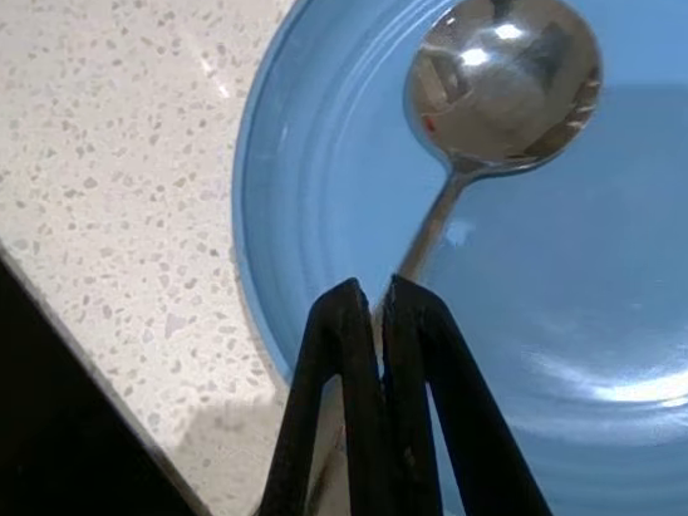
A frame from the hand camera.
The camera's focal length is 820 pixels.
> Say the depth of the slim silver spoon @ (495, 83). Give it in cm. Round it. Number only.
23
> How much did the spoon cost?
I can't tell the spoon's price from the photo.
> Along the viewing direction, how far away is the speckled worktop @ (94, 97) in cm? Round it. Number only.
28
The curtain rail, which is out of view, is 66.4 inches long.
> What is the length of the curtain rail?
66.4 inches
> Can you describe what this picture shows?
A black two-fingered gripper is positioned over a shiny metal spoon lying on a blue dish, which sits on a pale speckled surface.
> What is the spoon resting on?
The spoon is resting on the blue dish.
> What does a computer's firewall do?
A firewall monitors network traffic and blocks connections that its rules don't allow.
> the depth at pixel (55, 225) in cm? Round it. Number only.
27
